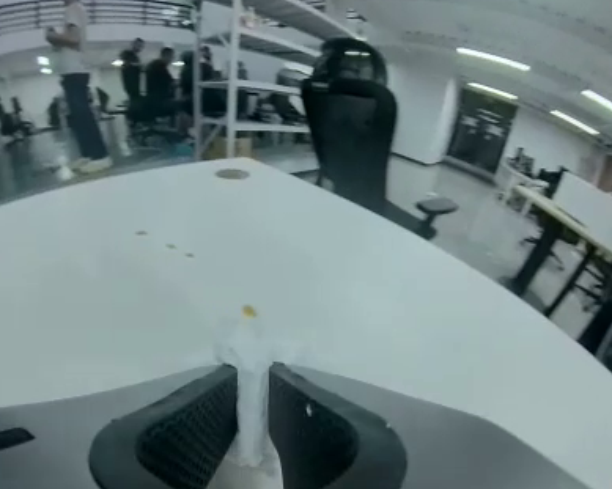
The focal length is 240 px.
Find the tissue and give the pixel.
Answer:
[249,406]

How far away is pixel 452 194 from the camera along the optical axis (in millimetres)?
3937

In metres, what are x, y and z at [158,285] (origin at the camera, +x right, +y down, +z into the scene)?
(-0.102, 0.029, 0.143)

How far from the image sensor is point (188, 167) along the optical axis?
36.3cm

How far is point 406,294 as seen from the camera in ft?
0.617

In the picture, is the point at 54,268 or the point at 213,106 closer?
the point at 54,268

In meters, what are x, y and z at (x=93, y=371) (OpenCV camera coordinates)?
(-0.105, 0.067, 0.082)

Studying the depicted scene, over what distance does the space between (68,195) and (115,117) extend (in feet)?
11.473

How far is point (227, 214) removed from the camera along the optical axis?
24.5 cm

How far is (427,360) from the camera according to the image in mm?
138

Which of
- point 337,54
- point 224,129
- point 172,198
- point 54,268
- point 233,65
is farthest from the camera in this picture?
point 224,129

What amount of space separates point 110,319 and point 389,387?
0.549 ft

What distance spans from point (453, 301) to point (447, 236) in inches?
102.66

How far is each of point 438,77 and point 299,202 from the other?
628.6 cm

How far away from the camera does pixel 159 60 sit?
7.092 feet

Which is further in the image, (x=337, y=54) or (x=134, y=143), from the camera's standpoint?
(x=134, y=143)

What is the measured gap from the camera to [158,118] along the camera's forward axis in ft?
8.308

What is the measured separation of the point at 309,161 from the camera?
3.184 metres
